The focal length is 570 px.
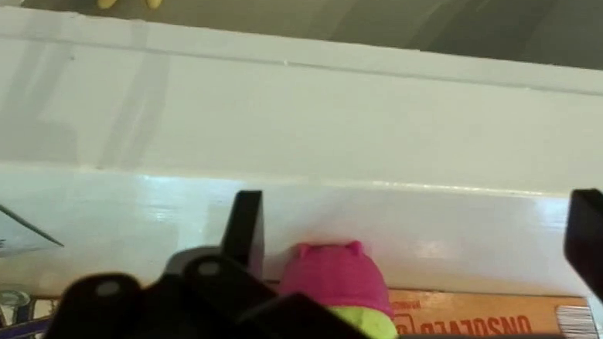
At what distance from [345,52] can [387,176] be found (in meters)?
0.069

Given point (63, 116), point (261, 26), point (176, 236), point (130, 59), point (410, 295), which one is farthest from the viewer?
point (261, 26)

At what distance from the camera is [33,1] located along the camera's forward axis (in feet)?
2.087

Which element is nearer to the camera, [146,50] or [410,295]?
[146,50]

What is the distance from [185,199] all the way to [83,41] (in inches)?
3.31

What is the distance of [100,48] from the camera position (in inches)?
9.70

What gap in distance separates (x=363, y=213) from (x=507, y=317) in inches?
6.12

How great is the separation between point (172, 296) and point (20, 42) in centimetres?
17.6

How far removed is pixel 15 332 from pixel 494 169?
267mm

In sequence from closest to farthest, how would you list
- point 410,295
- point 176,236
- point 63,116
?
point 63,116, point 176,236, point 410,295

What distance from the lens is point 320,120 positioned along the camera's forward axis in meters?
0.245

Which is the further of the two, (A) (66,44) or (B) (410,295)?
(B) (410,295)

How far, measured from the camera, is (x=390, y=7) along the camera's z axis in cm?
66.2

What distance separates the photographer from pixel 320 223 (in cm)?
26.2

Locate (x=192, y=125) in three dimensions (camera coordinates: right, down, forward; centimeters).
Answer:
(-4.5, -1.8, 23.3)

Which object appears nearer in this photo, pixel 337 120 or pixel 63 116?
pixel 63 116

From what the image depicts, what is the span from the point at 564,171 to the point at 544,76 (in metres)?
0.057

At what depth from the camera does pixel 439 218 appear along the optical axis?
10.35 inches

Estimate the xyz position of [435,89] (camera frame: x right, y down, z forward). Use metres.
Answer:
(0.063, -0.038, 0.265)

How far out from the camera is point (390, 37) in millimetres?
706

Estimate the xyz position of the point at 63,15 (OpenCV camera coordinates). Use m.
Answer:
(-0.108, -0.070, 0.255)

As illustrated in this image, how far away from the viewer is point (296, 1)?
2.125ft

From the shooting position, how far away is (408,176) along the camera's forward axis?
23.9 cm
